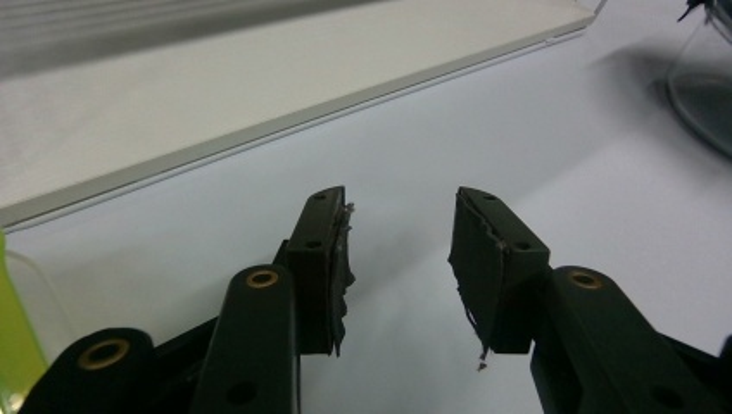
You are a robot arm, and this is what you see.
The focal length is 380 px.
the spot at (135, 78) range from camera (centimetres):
17.7
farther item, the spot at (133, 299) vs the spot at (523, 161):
spot at (523, 161)
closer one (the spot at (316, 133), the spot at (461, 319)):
spot at (461, 319)
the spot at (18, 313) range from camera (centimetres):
7.3
